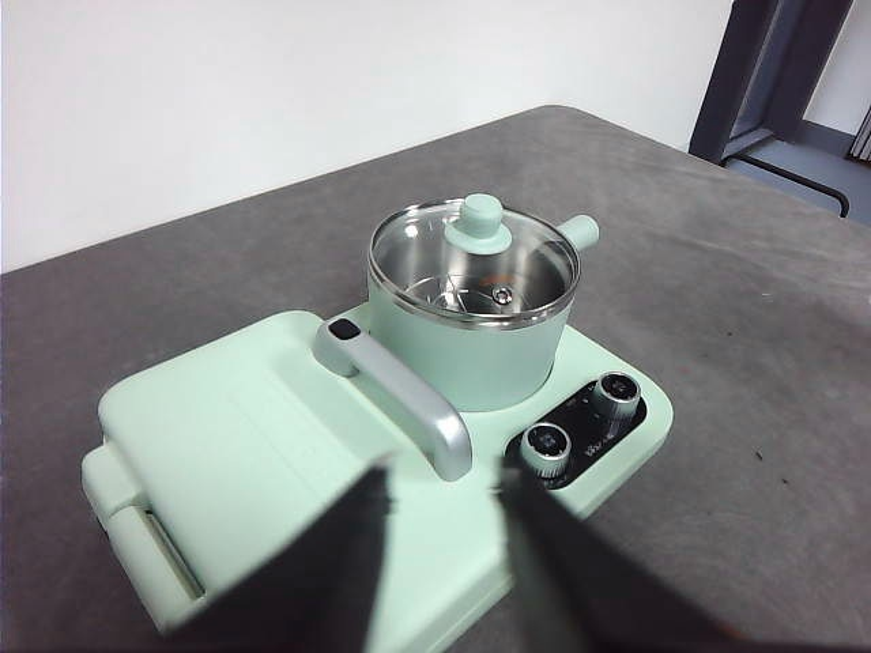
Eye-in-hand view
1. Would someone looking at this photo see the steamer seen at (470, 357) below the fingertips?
No
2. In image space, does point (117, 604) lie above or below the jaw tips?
Below
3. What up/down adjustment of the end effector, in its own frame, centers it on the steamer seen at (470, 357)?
3.8 in down
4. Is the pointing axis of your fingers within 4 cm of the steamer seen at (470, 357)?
No
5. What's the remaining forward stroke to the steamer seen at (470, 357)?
11.1 in
